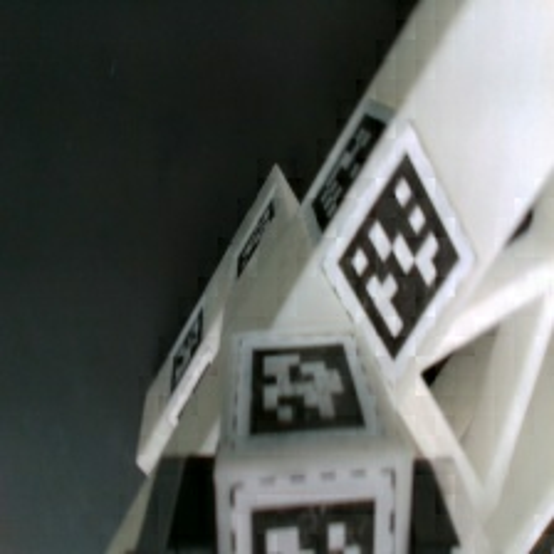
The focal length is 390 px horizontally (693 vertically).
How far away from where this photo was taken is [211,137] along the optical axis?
6.95 inches

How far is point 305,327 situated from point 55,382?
0.15 m

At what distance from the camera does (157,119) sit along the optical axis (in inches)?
6.85

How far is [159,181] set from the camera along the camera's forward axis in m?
0.18

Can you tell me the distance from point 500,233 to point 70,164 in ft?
0.56

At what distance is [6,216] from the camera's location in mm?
178

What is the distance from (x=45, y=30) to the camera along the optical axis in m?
0.17

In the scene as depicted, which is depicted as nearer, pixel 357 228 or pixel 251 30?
pixel 357 228

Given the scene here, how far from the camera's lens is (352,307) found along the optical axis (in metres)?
0.10

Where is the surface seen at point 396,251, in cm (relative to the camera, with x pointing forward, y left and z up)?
(9.9, -2.9, 0.3)

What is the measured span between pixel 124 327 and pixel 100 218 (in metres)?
0.03

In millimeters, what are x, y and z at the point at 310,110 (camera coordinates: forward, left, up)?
(177, -13, 41)

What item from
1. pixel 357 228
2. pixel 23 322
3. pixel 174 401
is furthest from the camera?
pixel 23 322

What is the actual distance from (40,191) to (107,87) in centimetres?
4.2

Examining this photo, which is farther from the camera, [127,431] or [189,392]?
[127,431]

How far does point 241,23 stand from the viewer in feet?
0.55

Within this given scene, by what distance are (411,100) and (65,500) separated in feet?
0.67

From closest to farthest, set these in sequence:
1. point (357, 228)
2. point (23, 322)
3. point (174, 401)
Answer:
point (357, 228), point (174, 401), point (23, 322)

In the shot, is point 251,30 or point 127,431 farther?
point 127,431

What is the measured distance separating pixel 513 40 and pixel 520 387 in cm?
7.6

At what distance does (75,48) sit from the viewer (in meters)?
0.17

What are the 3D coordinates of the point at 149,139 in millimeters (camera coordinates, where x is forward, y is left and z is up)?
(175, 59, 33)

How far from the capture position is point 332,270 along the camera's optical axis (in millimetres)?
96
